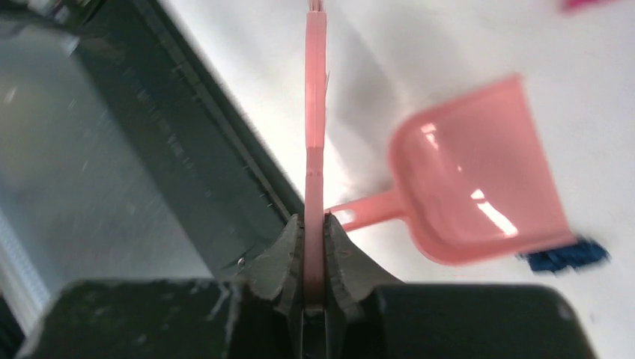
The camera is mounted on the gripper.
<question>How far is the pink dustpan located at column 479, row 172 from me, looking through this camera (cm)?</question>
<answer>Looks like 28.5 centimeters.</answer>
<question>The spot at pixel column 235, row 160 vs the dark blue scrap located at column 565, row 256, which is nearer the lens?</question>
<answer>the dark blue scrap located at column 565, row 256</answer>
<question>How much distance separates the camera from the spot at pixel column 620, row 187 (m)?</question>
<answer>Maybe 0.250 meters.</answer>
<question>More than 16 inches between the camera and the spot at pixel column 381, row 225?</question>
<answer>No</answer>
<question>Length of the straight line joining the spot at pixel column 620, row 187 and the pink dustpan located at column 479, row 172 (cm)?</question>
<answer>They're about 10.2 centimeters apart.</answer>
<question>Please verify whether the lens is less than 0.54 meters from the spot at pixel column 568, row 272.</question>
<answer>Yes</answer>
